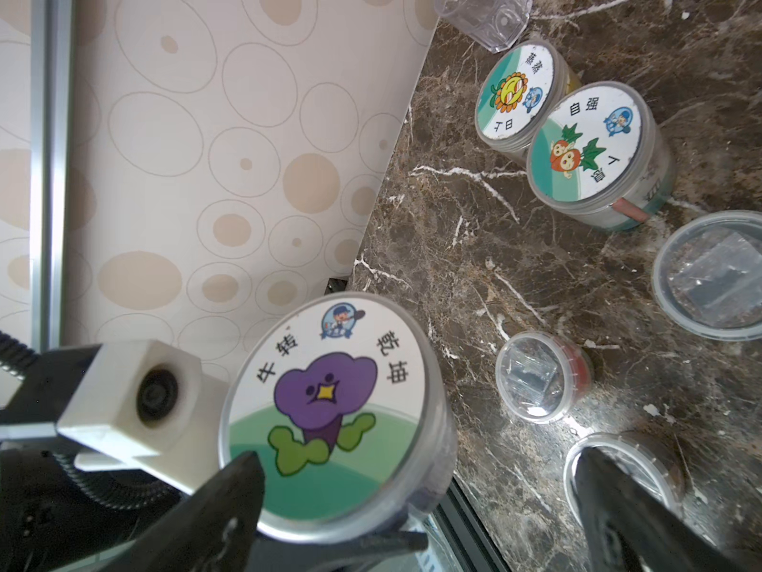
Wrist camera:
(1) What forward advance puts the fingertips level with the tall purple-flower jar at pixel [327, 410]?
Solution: about 32 millimetres
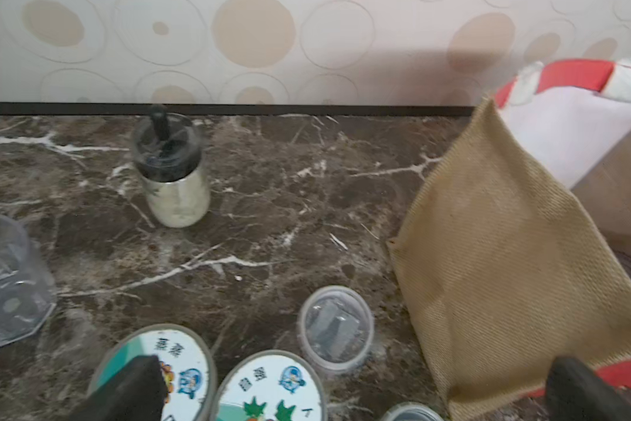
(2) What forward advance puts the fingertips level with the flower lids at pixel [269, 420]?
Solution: about 109 millimetres
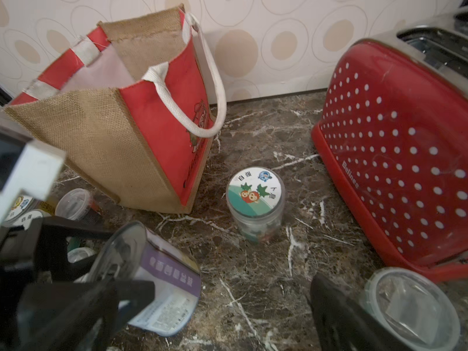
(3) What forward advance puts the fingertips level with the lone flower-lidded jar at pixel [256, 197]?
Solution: about 169 millimetres
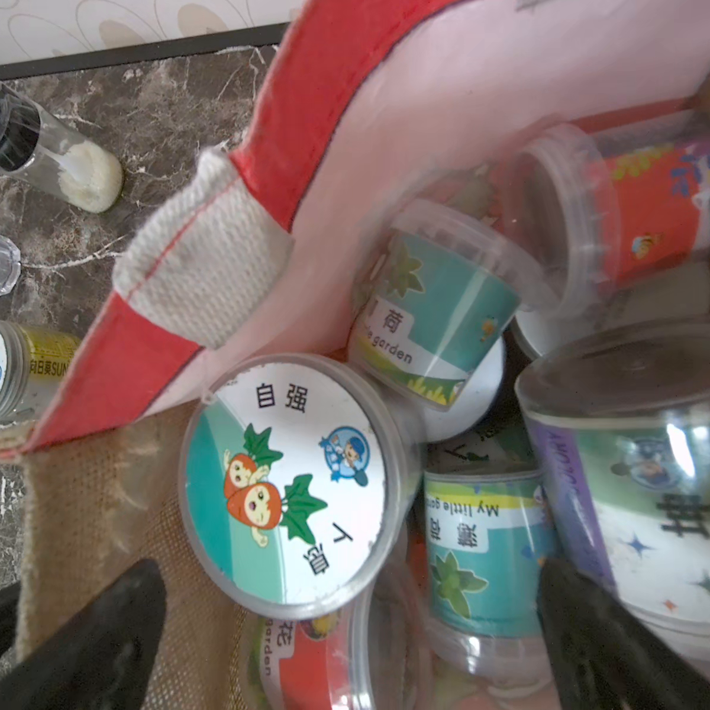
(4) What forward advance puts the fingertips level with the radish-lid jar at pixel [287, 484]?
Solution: about 39 millimetres
